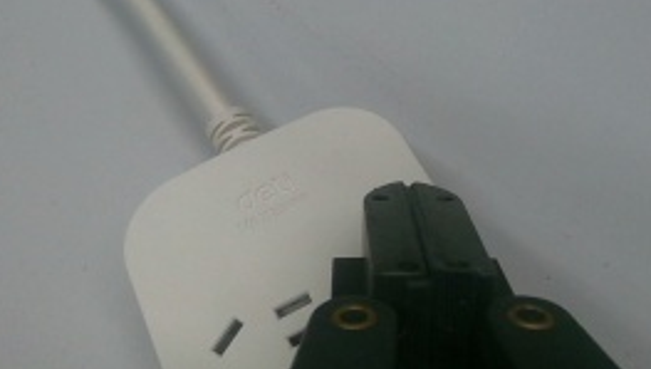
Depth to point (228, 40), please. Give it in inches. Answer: Around 6.9 in
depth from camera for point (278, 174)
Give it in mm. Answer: Around 120 mm
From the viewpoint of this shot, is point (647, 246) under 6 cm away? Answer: Nope
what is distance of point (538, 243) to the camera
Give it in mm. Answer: Around 140 mm
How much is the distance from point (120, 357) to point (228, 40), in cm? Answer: Around 10.0 cm
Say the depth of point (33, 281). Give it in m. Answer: Around 0.147 m
